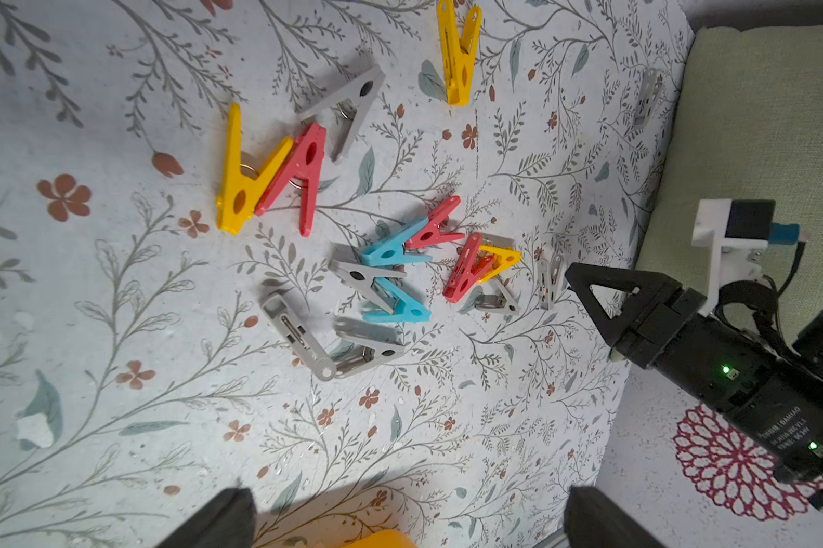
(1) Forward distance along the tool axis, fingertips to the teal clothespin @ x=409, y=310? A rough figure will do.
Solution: 17 cm ahead.
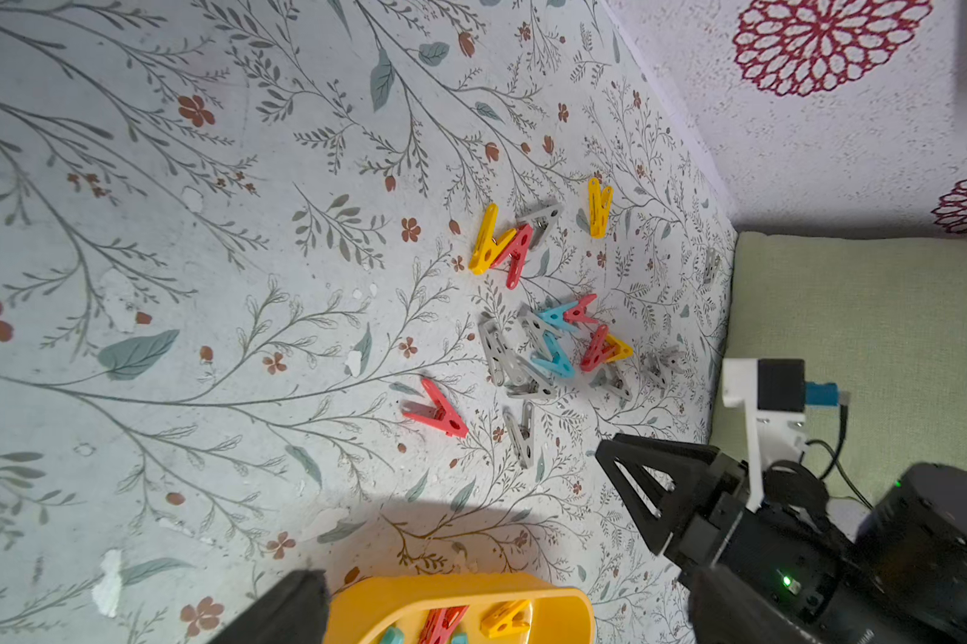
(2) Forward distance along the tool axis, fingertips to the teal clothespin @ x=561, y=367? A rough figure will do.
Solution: 29 cm ahead.
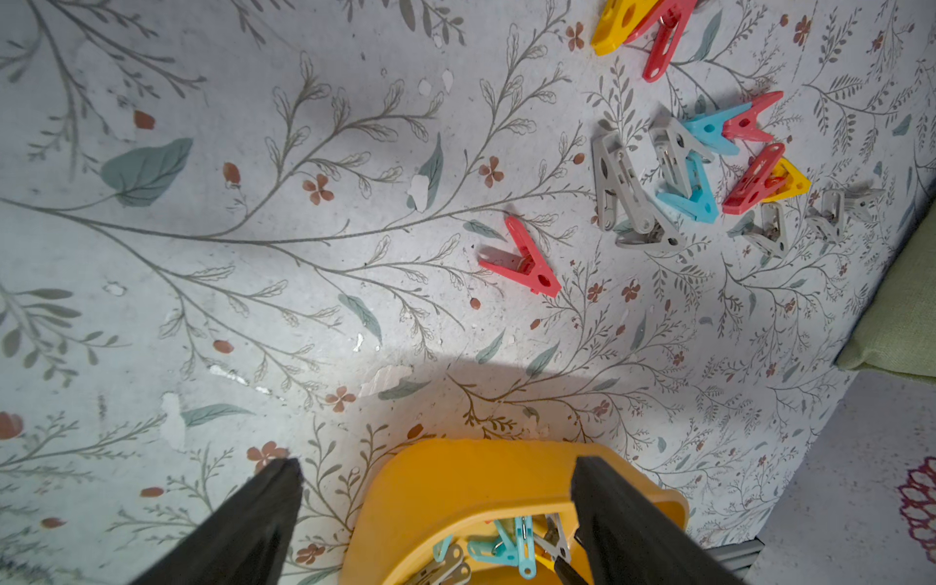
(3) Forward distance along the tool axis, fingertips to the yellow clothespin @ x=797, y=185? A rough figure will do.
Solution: 21 cm ahead.
